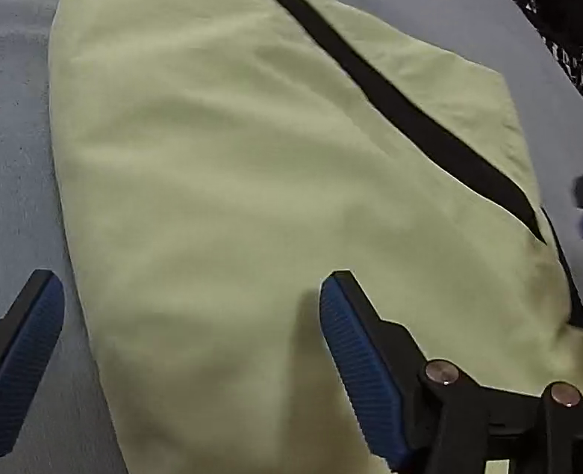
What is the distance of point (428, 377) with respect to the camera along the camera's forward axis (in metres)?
0.085

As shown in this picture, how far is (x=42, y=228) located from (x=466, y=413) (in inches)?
6.57

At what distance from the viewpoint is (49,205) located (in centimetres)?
17.5

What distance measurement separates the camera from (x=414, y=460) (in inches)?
2.91

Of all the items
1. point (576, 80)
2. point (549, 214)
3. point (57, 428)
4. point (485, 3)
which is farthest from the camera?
point (576, 80)

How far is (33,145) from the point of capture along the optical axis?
182 mm

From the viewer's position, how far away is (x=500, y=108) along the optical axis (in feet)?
0.959

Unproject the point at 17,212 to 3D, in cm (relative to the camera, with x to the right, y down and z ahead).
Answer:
(-11.2, -0.7, 16.7)

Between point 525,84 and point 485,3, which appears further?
point 485,3

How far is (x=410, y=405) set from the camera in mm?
80

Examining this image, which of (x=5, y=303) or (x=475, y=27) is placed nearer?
(x=5, y=303)

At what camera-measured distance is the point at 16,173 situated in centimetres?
17.3

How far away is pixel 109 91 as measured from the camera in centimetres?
16.0

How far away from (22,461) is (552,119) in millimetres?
504

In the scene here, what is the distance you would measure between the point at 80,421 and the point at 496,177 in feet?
0.811

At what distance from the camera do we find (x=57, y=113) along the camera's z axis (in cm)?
16.1

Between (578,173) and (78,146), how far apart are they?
43.9 cm

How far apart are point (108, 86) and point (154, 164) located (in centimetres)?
4.1

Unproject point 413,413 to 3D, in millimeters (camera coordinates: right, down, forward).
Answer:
(24, 33, 79)

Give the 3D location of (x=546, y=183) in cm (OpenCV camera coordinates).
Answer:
(22.3, -3.5, 35.4)

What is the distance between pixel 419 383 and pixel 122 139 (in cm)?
12.8

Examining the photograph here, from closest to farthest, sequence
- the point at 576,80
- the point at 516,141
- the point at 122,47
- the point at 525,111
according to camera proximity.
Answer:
the point at 122,47 → the point at 516,141 → the point at 525,111 → the point at 576,80

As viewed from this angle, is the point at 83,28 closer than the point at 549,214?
Yes
